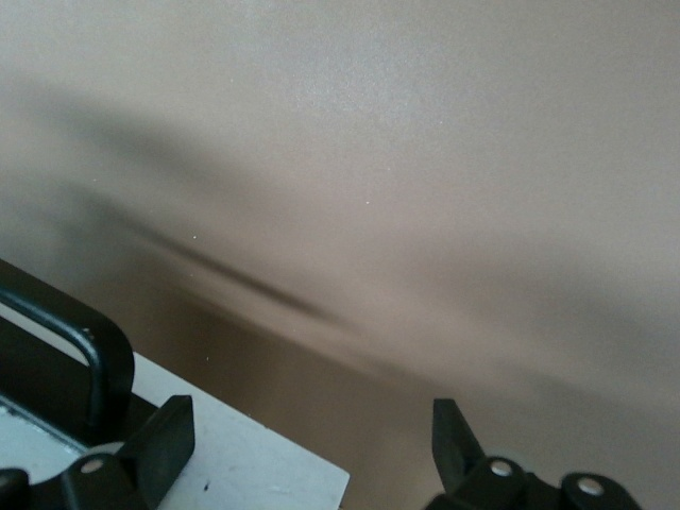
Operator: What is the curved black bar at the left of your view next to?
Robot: It is next to a pale, flat panel with a straight edge.
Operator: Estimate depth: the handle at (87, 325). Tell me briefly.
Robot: 13.9 cm from the camera.
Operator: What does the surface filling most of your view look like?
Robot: Smooth, greyish-brown and slightly shiny
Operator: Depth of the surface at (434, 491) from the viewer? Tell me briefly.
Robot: 27.5 cm.
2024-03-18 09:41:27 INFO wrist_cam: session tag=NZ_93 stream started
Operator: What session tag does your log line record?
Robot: The session tag recorded is NZ_93.
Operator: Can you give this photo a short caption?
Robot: A robot's black gripper fingers above a smooth, slightly shiny surface with blurry shadows.
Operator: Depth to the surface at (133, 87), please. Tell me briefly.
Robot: I'd say 28.5 cm.
